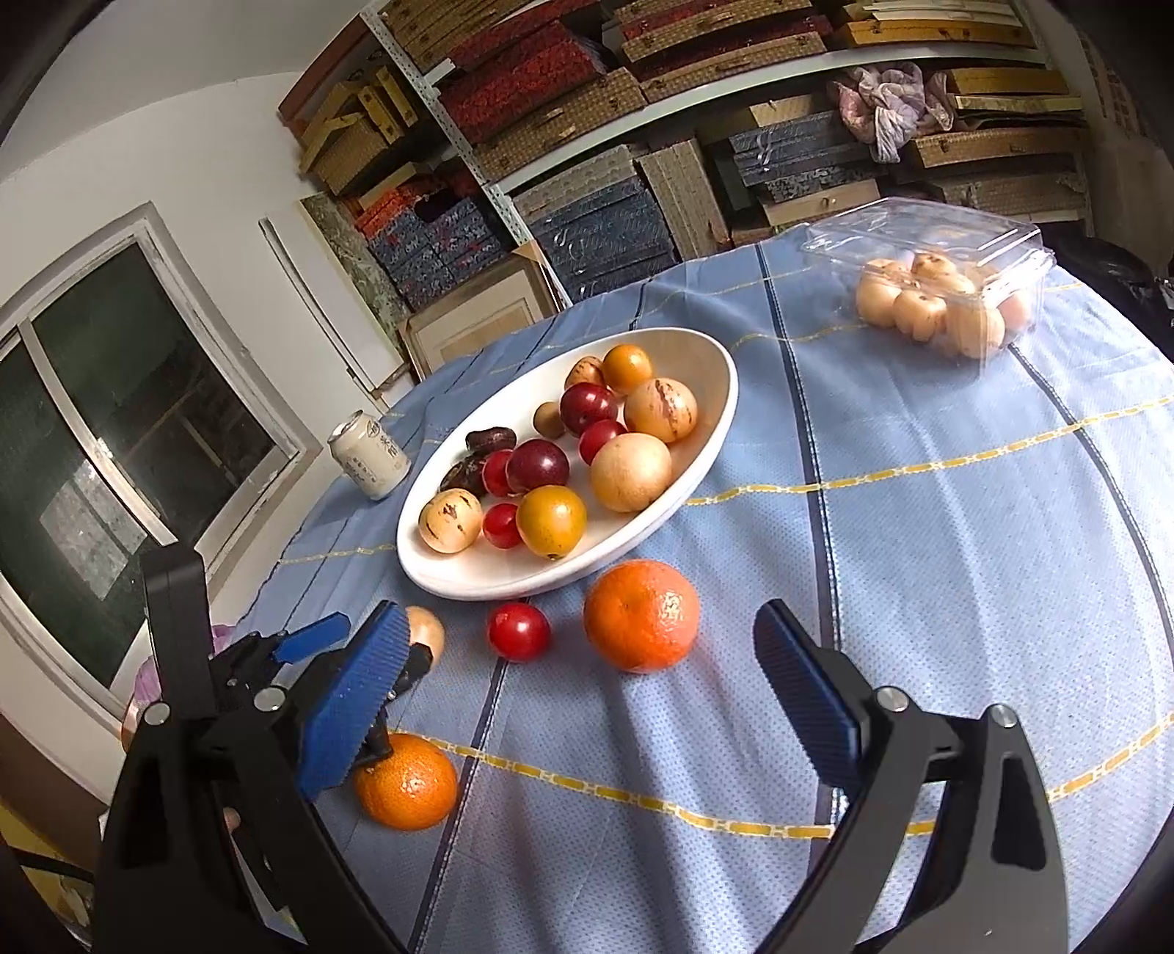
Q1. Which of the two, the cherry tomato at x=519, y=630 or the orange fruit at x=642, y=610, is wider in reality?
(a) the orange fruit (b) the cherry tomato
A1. (a) the orange fruit

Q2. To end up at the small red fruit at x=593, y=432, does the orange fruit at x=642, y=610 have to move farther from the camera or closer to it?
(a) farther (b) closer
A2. (a) farther

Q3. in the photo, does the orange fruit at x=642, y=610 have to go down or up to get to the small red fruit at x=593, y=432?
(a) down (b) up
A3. (b) up

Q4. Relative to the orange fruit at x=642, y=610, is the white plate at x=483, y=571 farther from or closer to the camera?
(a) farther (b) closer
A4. (a) farther

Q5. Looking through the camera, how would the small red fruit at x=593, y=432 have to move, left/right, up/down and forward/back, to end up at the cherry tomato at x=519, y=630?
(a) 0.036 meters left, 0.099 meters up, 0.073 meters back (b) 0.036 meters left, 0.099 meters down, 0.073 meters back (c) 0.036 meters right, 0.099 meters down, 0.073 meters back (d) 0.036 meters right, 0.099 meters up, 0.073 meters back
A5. (b) 0.036 meters left, 0.099 meters down, 0.073 meters back

